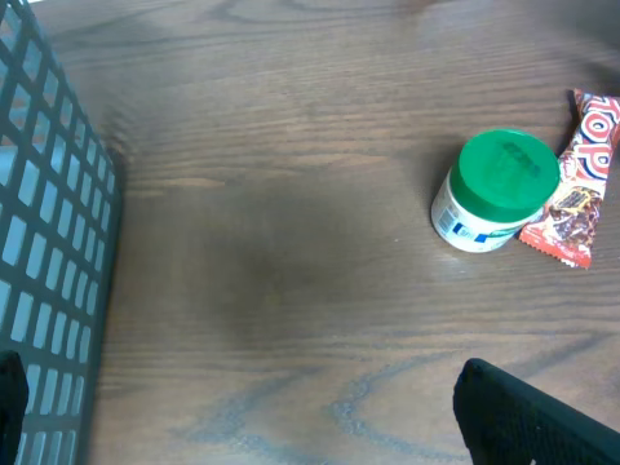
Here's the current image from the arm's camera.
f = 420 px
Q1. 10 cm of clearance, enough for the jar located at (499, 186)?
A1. yes

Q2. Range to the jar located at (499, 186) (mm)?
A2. 286 mm

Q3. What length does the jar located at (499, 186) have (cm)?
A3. 9.7 cm

